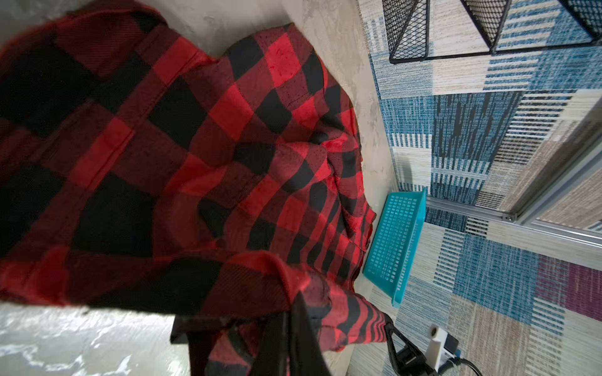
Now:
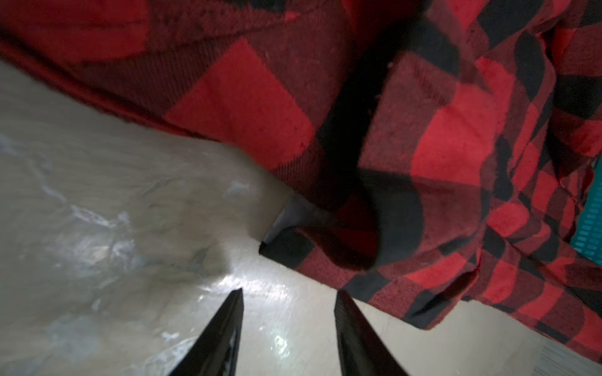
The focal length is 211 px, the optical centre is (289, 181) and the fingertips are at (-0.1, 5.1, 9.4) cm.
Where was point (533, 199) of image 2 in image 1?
[336, 251]
